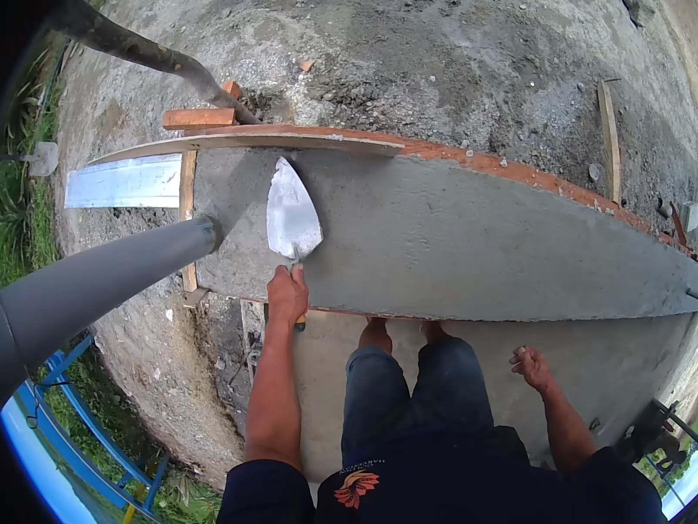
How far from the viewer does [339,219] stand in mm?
569

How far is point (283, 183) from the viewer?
0.52 meters

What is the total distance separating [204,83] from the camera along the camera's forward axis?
1.433ft

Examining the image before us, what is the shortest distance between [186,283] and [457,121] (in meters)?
0.94

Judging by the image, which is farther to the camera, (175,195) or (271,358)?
(175,195)

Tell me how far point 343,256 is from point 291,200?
16.6cm

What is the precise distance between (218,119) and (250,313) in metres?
0.67

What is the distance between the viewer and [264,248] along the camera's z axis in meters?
0.59

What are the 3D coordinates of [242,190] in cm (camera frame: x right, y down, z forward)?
(-24.0, -15.7, 55.4)

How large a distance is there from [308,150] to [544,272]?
66.8 cm

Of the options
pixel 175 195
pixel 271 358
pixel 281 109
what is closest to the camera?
pixel 271 358

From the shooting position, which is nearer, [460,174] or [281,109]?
[460,174]

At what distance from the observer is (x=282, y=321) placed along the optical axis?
1.357ft

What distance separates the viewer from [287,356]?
40.1 centimetres

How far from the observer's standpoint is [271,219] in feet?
1.77

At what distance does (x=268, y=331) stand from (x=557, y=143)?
1.16m

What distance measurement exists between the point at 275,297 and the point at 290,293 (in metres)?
0.03

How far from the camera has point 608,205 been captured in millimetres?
559

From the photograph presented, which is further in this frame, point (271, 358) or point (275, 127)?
point (275, 127)

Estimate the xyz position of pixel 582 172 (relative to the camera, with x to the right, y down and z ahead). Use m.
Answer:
(0.973, -0.391, 0.770)

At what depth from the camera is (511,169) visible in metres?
0.56

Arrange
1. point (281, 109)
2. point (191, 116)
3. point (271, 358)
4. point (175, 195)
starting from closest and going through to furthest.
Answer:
point (271, 358) → point (191, 116) → point (175, 195) → point (281, 109)

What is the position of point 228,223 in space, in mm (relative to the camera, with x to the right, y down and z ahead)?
(-283, -87, 578)
